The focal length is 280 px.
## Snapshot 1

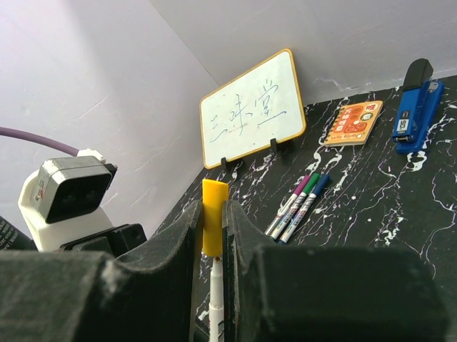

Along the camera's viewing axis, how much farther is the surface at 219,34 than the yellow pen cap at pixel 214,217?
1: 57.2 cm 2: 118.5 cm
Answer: 1
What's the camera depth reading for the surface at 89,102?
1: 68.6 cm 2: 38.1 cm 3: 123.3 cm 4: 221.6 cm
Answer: 1
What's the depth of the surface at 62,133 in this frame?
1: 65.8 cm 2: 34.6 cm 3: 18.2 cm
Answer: 1
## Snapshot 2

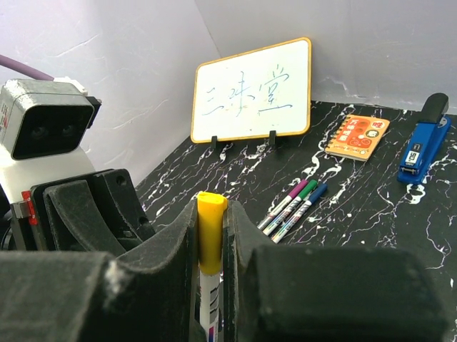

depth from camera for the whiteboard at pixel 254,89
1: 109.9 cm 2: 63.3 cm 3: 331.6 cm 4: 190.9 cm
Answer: 2
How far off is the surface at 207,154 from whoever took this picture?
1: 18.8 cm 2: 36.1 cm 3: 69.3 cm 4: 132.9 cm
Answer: 3
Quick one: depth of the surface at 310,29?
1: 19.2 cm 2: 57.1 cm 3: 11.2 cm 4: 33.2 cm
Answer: 2
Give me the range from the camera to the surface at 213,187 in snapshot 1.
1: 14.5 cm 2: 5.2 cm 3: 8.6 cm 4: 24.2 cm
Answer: 1
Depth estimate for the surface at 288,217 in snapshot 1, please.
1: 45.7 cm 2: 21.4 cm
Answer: 1
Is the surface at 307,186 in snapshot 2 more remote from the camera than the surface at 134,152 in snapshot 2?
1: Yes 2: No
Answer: 2
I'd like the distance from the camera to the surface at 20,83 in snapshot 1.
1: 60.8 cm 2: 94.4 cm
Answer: 1
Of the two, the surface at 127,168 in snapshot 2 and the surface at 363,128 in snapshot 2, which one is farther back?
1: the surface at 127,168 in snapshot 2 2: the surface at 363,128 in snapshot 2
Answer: 1
